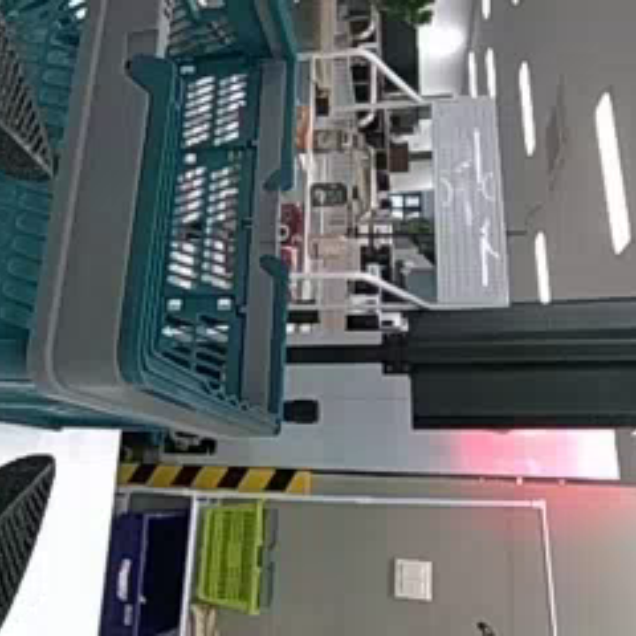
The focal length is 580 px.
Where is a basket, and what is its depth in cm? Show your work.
Position in the image: (229, 576)
Endpoints: (199, 554), (260, 558)
Apparent size = sqrt((260 - 199)^2 + (558 - 554)^2) = 61 px
Real size ≈ 20.0 cm
Distance = focal length * real size / apparent size = 580 * 20.0 / 61 = 190.2 cm
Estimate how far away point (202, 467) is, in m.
2.296
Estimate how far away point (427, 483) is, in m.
2.101
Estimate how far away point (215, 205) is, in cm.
62.3
